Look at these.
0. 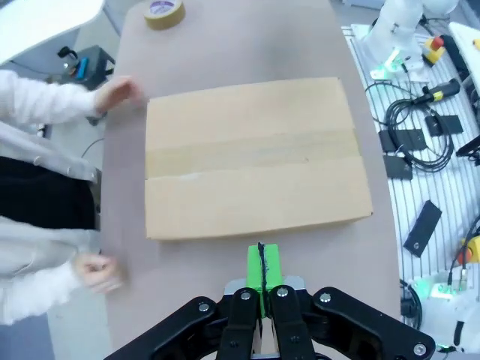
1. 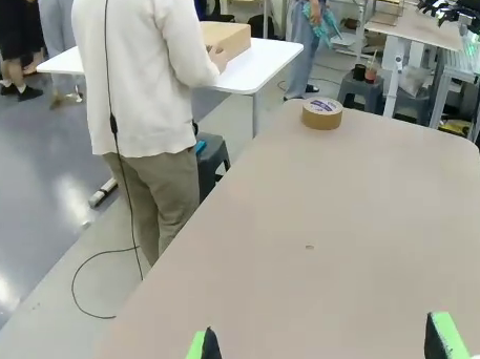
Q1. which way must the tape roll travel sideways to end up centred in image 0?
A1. Right

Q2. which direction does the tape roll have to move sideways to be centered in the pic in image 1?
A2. Left

